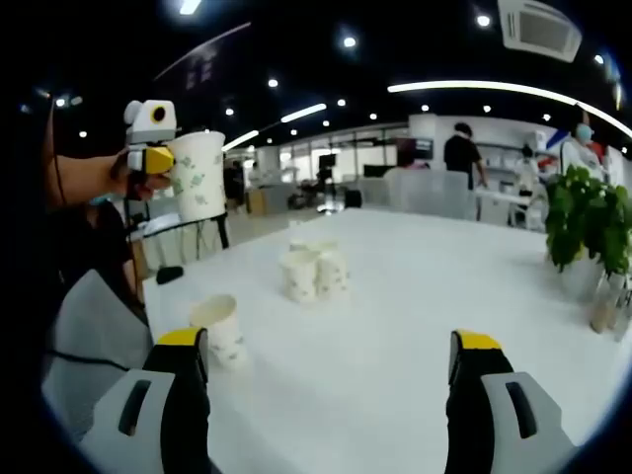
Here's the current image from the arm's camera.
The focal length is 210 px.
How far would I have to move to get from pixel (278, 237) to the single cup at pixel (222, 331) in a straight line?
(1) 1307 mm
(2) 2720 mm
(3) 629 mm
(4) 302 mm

3

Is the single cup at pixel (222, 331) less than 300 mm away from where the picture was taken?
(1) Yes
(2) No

1

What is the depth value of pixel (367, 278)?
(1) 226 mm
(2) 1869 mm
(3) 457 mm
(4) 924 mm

3

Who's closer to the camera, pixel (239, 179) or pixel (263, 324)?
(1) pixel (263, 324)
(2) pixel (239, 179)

1

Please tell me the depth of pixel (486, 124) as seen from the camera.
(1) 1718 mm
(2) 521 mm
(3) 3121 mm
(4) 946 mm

3

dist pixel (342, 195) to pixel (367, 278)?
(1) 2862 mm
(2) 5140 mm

2

